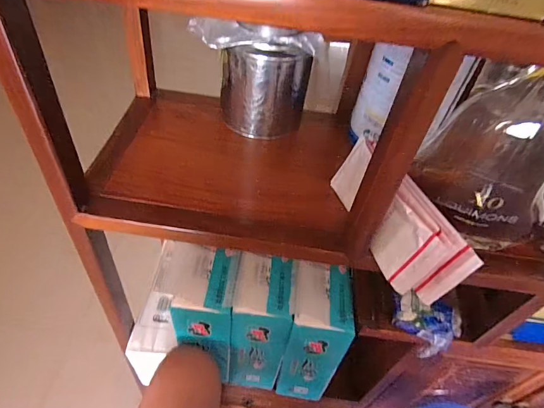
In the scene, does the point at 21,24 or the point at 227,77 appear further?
the point at 227,77

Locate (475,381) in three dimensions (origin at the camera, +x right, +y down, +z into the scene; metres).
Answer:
(0.331, 0.290, 0.604)

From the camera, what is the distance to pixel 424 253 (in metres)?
0.34

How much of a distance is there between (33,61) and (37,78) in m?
0.01

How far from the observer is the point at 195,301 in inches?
19.74

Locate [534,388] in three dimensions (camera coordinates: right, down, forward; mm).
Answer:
(423, 298, 600)

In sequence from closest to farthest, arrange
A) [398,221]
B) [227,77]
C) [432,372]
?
[398,221], [227,77], [432,372]

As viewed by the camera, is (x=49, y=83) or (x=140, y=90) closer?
(x=49, y=83)

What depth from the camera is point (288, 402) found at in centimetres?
80.6

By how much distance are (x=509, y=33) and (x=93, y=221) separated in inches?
16.23

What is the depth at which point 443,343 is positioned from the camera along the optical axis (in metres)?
0.48

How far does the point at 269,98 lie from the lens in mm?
497

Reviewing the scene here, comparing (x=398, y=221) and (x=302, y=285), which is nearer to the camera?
(x=398, y=221)

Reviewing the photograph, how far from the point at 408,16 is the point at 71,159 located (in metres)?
0.33

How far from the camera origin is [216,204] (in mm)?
527

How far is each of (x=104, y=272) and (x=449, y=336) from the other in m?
0.48

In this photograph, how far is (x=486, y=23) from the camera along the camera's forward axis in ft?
0.76

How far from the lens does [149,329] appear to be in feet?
2.08

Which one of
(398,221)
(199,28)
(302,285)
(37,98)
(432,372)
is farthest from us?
(432,372)

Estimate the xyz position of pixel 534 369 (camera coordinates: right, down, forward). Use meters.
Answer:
(0.400, 0.252, 0.566)

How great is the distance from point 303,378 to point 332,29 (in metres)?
0.57

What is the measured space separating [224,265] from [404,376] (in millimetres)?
373

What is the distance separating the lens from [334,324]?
0.50 m
